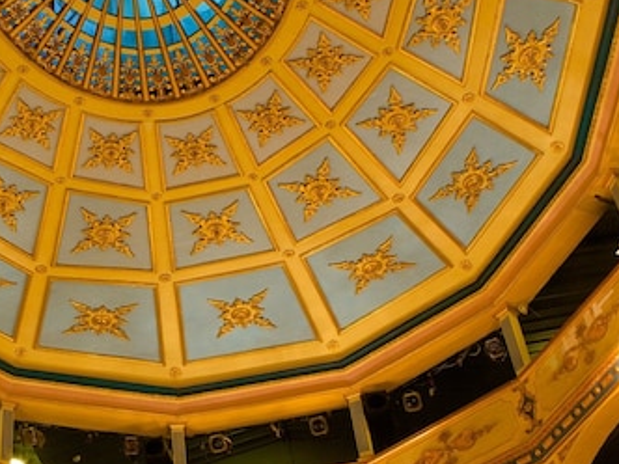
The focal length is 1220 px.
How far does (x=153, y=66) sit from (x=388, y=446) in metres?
6.77

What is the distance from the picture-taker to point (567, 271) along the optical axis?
19.3 m

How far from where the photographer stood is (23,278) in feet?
61.3

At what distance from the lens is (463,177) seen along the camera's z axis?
18.6m

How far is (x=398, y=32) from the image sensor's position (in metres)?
18.2

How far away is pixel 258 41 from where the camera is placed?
18.5 metres

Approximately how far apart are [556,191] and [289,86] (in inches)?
161

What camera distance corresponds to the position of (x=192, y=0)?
18.1 meters

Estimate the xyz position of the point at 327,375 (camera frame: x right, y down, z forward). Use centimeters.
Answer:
(23, 221, 1918)

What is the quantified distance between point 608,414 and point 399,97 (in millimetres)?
5536

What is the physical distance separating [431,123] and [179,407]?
227 inches

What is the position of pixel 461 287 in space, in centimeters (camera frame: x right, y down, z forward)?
(219, 83, 1900)

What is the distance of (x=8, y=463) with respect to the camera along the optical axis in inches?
676

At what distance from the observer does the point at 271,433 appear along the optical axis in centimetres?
1964

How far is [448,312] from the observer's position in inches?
740

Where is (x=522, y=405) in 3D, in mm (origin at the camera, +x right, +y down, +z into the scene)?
(2737, 2290, 16980)

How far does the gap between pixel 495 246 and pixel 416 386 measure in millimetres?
2465

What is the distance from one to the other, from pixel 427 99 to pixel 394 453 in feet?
16.8
